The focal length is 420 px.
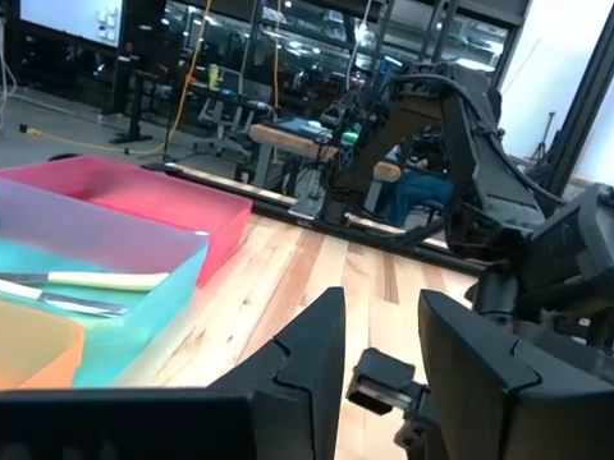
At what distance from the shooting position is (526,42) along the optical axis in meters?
3.95

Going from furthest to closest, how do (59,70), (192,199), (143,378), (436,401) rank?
(59,70) > (192,199) > (143,378) > (436,401)

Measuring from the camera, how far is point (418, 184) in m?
2.17

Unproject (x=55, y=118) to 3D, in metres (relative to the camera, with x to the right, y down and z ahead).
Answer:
(-2.534, -1.134, 4.416)

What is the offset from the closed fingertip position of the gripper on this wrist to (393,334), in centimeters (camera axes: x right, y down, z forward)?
(8.3, 10.4, 37.6)

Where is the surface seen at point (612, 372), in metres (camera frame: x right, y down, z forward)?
(0.149, 0.070, 0.187)

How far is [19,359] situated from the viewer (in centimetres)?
28.3

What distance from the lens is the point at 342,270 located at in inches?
24.77

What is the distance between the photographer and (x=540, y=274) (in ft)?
0.83

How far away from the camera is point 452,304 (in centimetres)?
9.1

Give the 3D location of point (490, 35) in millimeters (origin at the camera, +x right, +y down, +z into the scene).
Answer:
(1908, -2028, 4143)

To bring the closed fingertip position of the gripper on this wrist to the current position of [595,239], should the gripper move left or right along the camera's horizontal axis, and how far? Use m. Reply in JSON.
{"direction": "right", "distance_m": 0.142}

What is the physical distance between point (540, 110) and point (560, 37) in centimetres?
69.7

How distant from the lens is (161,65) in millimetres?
3765

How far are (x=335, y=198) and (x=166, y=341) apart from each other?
0.46 meters

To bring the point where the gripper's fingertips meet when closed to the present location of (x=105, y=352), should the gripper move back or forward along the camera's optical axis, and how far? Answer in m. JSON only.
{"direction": "forward", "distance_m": 0.193}

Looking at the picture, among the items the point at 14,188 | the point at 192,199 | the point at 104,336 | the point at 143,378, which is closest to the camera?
the point at 104,336

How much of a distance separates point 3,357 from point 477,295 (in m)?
0.32

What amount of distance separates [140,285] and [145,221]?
0.07 metres

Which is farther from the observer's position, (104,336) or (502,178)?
(502,178)

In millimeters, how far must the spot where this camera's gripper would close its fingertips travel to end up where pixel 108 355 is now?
265

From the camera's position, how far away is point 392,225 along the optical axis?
0.86m

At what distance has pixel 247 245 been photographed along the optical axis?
0.63m

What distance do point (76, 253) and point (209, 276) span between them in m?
0.14

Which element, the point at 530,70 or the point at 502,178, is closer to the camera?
the point at 502,178

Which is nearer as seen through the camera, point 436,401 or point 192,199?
point 436,401

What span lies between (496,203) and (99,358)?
0.31 metres
